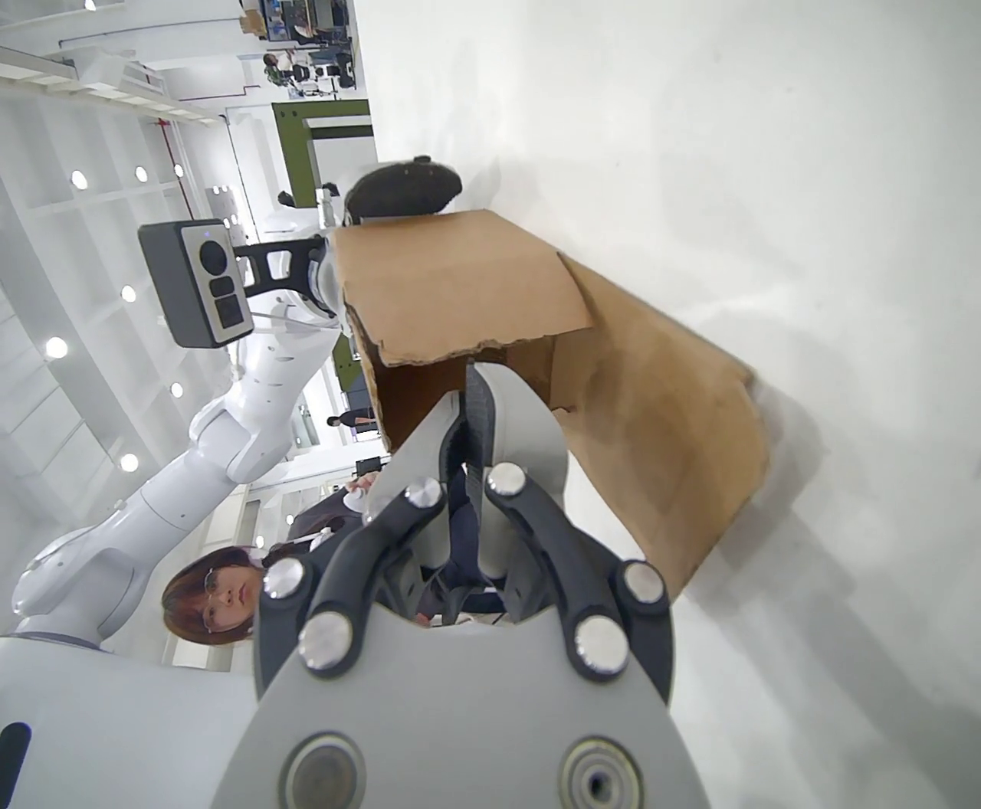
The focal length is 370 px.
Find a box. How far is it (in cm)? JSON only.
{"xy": [655, 411], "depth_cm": 9.9}
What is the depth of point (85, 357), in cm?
392.3
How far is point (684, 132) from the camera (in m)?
0.073
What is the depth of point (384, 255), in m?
0.145
